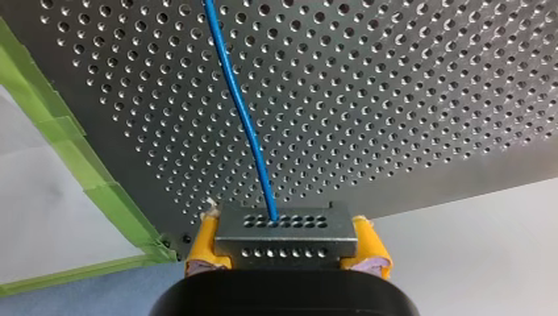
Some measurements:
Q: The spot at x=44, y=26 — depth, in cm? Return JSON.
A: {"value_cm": 32.5}
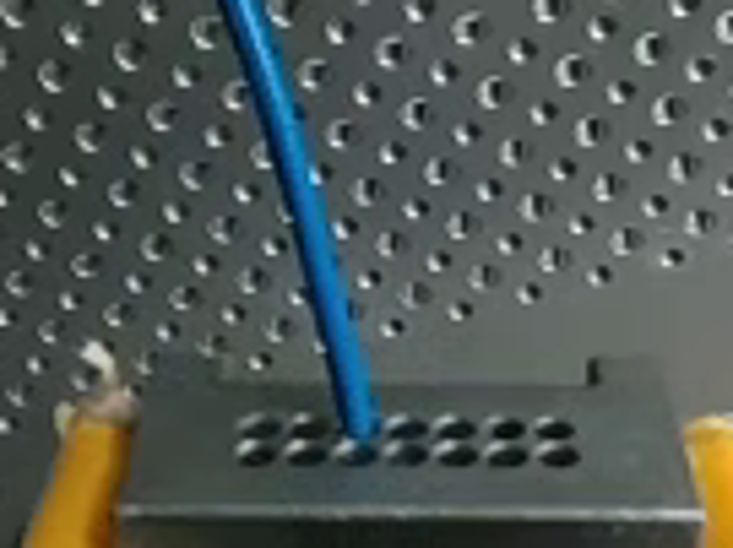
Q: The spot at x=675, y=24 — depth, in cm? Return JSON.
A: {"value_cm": 39.1}
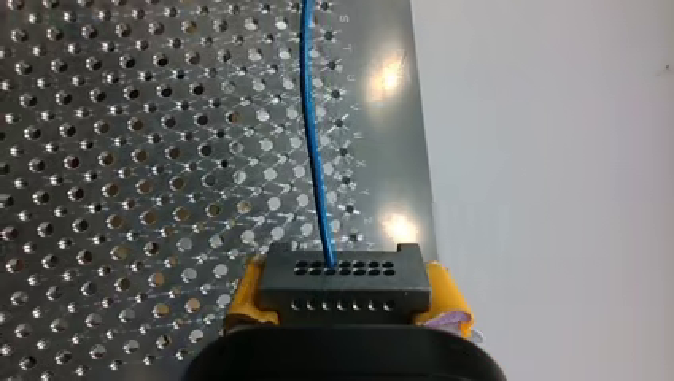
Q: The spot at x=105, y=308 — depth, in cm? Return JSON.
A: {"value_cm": 30.1}
